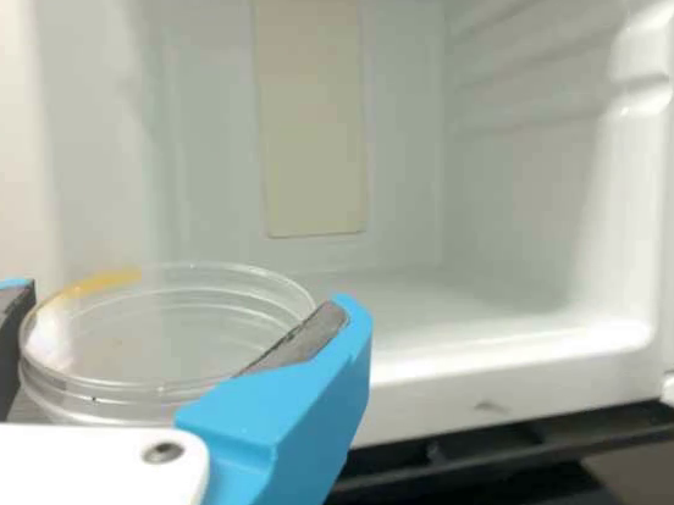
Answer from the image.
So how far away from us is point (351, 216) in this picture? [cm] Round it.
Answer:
Point (351, 216) sits about 53 cm away.
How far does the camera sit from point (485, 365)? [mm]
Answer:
Estimated at 283 mm.
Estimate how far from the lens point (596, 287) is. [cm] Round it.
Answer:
34 cm.
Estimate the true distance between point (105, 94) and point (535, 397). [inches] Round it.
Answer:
roughly 10 in
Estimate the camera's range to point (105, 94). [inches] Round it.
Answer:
Looks like 9 in.
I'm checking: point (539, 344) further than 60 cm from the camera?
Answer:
no
